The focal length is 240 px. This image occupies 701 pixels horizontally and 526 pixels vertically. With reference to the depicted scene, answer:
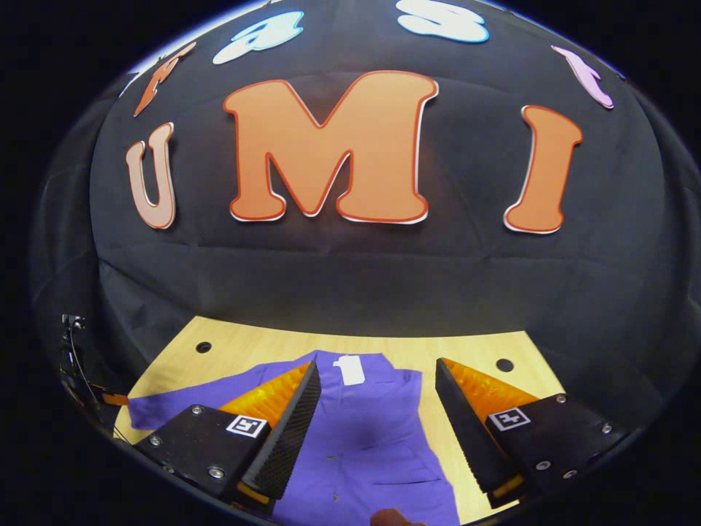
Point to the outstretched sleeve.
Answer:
(170, 402)

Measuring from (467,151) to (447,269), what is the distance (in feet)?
0.870

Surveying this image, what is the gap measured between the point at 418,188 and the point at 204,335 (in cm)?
76.2

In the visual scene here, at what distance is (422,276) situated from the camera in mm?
469

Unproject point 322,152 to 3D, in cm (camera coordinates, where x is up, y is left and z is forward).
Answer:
(19.6, 4.7, 33.2)

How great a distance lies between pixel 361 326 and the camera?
0.601m

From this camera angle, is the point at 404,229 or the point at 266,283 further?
the point at 266,283

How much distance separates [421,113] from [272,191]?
0.936ft

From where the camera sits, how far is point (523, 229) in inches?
14.47

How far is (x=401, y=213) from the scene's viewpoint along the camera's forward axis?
0.382 meters

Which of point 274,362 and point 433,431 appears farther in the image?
point 274,362

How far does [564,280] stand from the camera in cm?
42.4

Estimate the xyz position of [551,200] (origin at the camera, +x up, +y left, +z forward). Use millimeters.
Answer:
(143, -386, 319)

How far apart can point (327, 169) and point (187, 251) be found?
0.431m

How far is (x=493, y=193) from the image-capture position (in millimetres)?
341

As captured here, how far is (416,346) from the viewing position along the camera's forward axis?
0.596 meters

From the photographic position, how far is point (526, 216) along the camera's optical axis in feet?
1.150

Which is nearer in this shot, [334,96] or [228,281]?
[334,96]
